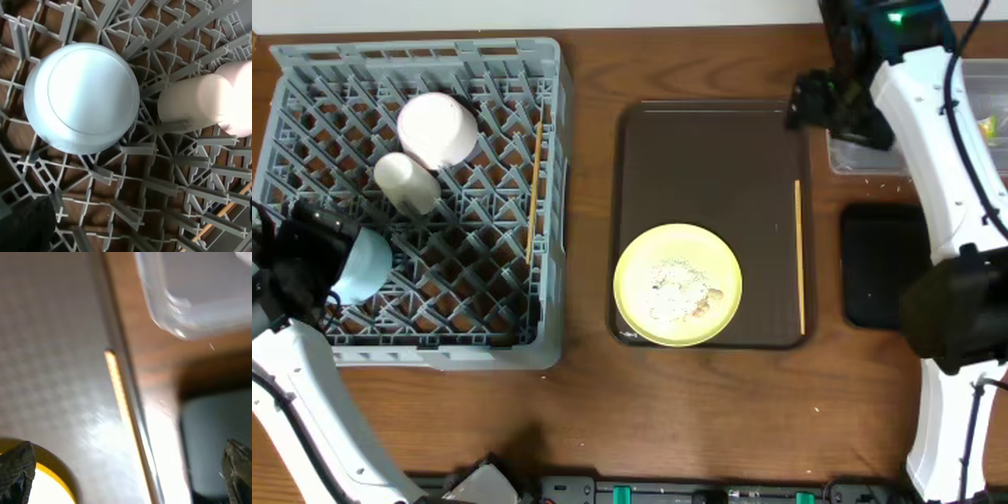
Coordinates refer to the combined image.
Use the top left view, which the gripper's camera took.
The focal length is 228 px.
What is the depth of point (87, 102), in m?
0.206
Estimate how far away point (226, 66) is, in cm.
33.0
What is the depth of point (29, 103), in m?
0.210
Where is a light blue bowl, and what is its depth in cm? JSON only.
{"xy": [81, 98], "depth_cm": 20.4}
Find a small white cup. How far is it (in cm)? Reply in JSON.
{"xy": [193, 103], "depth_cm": 26.6}
